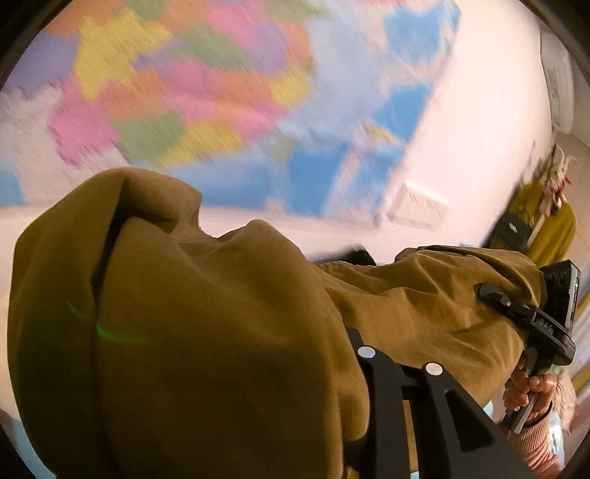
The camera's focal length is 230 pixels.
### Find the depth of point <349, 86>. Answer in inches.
Point <349, 86> sits about 10.5 in away.

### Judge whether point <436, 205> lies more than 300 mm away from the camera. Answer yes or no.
Yes.

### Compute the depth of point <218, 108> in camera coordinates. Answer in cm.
23.3 cm, roughly.

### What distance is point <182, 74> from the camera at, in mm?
The depth is 181 mm.

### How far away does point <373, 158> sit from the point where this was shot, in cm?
It's 37.2 cm away.

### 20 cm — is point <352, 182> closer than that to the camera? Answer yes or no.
No.

